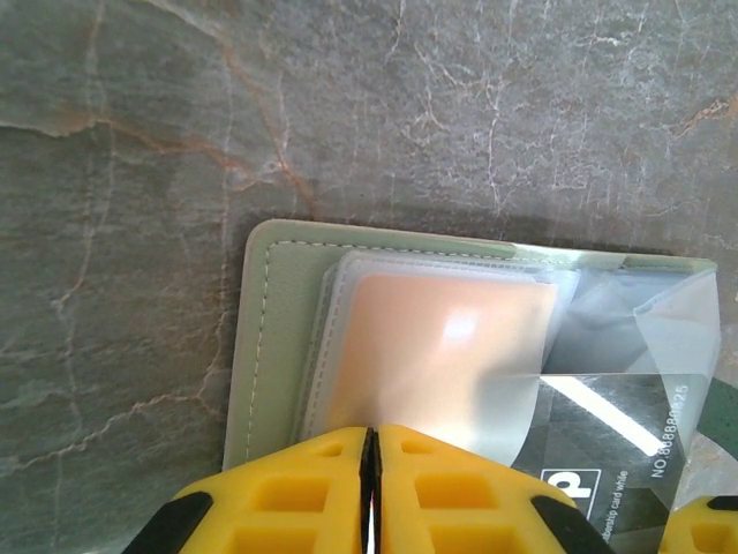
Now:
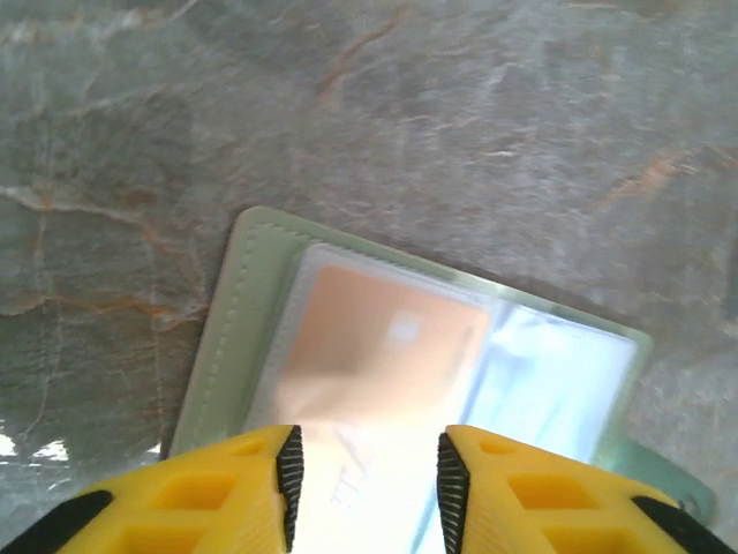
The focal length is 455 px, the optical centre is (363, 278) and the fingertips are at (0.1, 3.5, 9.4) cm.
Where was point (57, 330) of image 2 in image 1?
[108, 168]
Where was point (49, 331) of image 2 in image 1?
[98, 168]
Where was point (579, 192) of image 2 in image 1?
[673, 105]
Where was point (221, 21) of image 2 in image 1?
out of view
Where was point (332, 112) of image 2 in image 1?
out of view
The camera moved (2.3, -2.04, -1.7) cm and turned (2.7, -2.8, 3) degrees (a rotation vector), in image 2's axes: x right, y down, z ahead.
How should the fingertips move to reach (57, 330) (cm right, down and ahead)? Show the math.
In image 1: (108, 168)
Lens distortion: small
With the camera's turn undone = (108, 168) rotated by (-2.7, 2.8, -3) degrees = (134, 205)
Parallax in y = 205 - 330 = -125 px
Pixels from centre = 205 - 278 = -73 px
Depth = (focal length * move down - pixels from centre * move ahead) / parallax = (455 * (-2.04) - (-73) * (-1.7)) / (-125) = (-928.2 - 124.1) / (-125) = -1052.3 / (-125) = 8.4 cm
Right of the camera = (x - centre x) * depth / focal length = (57 - 363) * 8.4 / 455 = -5.6 cm
Down from the camera = (y - centre y) * depth / focal length = (330 - 278) * 8.4 / 455 = 1.0 cm
From the fingertips = (right, down, depth) - fingertips = (-5.6, 1.0, 8.4) - (0.1, 3.5, 9.4) = (-5.7, -2.5, -1.0) cm
Between the fingers? no
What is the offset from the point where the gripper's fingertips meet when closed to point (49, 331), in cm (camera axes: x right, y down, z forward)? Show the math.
In image 1: (98, 168)
Lens distortion: small
With the camera's turn undone = (98, 168) rotated by (-2.7, 2.8, -3) degrees = (125, 206)
Parallax in y = 206 - 331 = -125 px
Pixels from centre = 206 - 278 = -72 px
Depth = (focal length * move down - pixels from centre * move ahead) / parallax = (455 * (-2.04) - (-72) * (-1.7)) / (-125) = (-928.2 - 122.4) / (-125) = -1050.6 / (-125) = 8.4 cm
Right of the camera = (x - centre x) * depth / focal length = (49 - 363) * 8.4 / 455 = -5.8 cm
Down from the camera = (y - centre y) * depth / focal length = (331 - 278) * 8.4 / 455 = 1.0 cm
From the fingertips = (right, down, depth) - fingertips = (-5.8, 1.0, 8.4) - (0.1, 3.5, 9.4) = (-5.9, -2.5, -1.0) cm
Between the fingers? no
